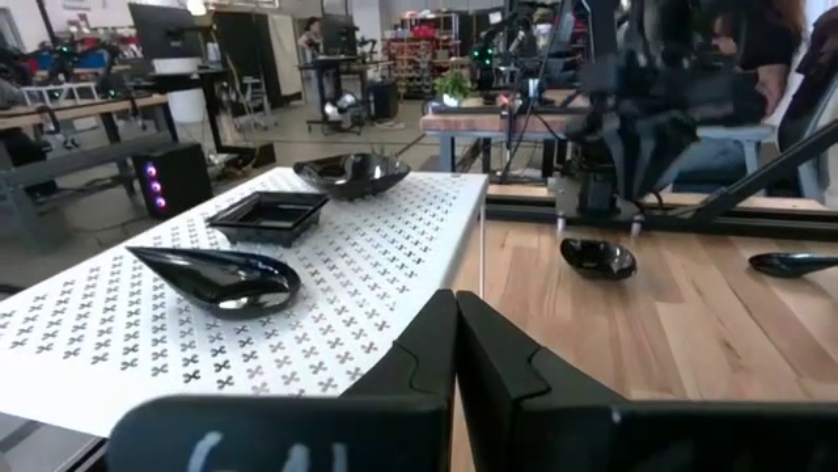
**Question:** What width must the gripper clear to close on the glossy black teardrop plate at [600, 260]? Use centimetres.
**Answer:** That'd be about 8.5 centimetres.

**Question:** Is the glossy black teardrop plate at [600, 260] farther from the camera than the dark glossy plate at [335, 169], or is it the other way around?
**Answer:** The glossy black teardrop plate is more distant.

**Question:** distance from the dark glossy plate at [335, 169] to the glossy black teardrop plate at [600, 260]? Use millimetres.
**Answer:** Just about 356 millimetres.

